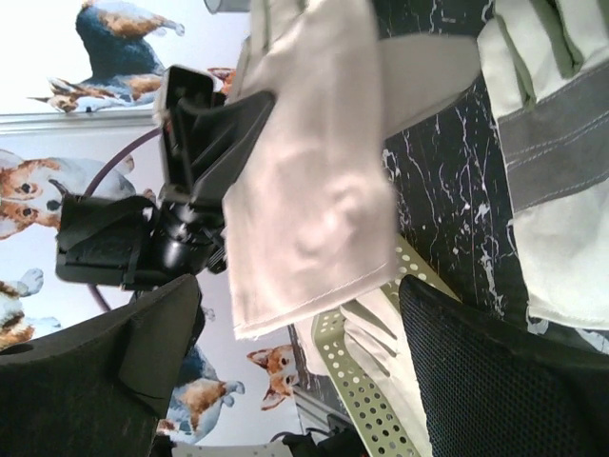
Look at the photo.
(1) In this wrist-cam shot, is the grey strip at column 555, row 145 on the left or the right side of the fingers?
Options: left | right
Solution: right
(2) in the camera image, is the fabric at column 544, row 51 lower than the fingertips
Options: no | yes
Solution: no
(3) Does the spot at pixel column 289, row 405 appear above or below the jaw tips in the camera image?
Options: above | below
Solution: below
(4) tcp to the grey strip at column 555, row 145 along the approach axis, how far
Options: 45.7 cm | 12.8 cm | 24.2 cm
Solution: 12.8 cm
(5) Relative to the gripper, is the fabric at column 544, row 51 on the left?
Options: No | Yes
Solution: No
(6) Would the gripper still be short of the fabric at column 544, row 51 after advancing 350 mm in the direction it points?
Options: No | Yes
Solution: No
